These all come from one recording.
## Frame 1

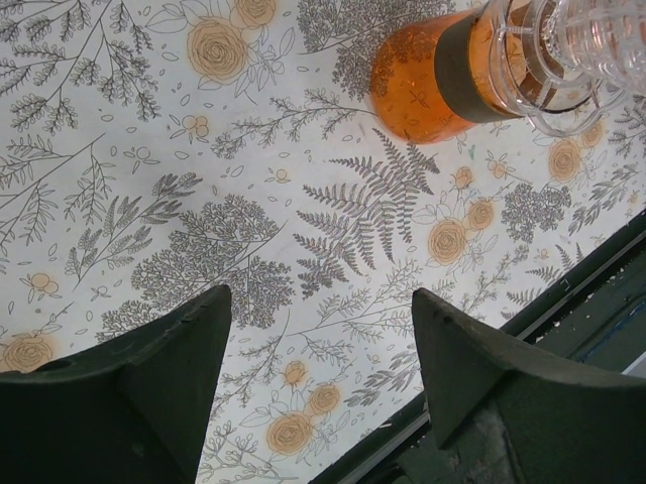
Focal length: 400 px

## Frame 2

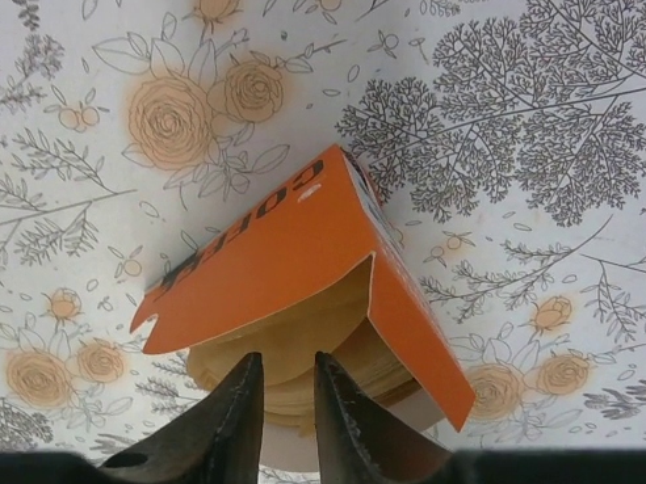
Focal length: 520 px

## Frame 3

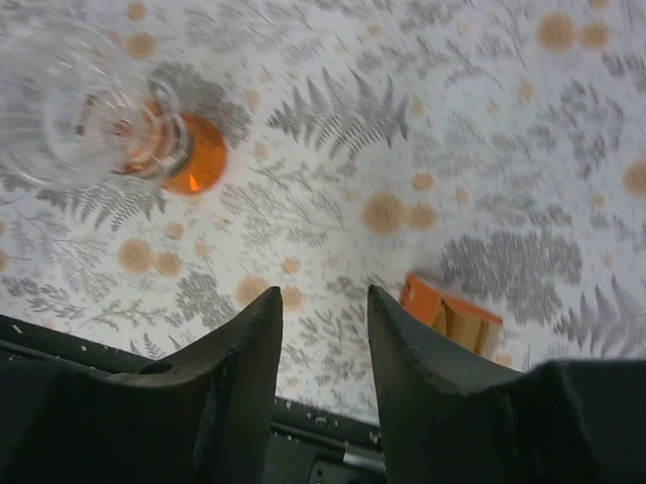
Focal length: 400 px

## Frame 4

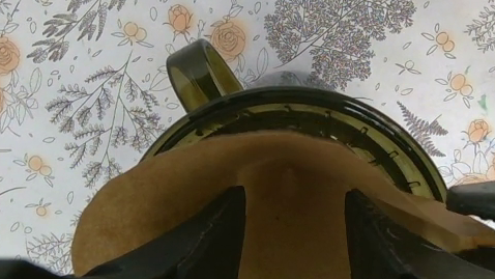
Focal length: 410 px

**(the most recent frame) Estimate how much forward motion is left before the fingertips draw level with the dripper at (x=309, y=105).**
0.010 meters.

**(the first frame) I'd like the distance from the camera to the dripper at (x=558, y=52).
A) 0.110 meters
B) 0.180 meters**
B

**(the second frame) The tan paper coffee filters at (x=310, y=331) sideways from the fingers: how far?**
Right by 0.008 meters.

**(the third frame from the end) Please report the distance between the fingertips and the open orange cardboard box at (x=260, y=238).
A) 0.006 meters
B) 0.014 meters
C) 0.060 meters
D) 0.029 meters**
C

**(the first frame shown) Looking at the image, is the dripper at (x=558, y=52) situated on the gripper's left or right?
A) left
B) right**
B

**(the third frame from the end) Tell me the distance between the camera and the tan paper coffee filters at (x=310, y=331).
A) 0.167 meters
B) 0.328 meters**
A

